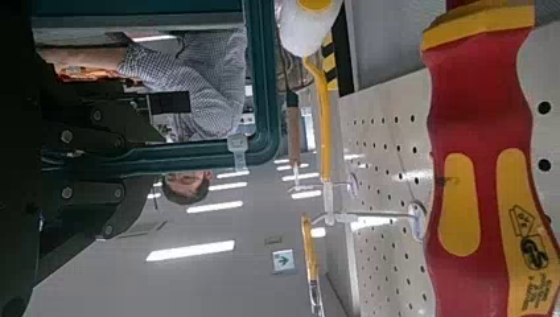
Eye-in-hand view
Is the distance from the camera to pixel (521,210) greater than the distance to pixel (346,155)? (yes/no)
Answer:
no
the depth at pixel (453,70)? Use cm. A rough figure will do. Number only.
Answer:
7
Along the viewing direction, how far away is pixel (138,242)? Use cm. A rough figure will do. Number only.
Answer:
405
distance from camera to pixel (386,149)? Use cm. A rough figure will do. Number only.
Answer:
32
